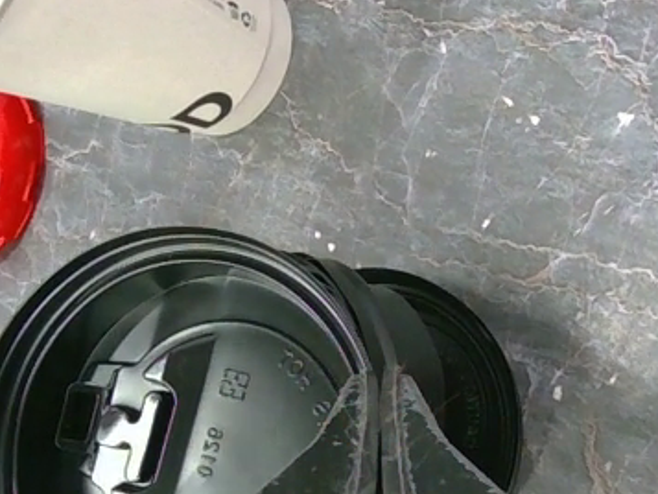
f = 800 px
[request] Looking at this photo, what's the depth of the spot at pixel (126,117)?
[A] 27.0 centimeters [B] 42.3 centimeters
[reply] A
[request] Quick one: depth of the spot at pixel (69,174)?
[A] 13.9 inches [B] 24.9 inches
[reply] A
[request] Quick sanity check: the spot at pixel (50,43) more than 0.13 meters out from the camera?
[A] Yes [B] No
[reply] A
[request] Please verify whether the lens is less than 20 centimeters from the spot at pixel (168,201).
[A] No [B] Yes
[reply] A
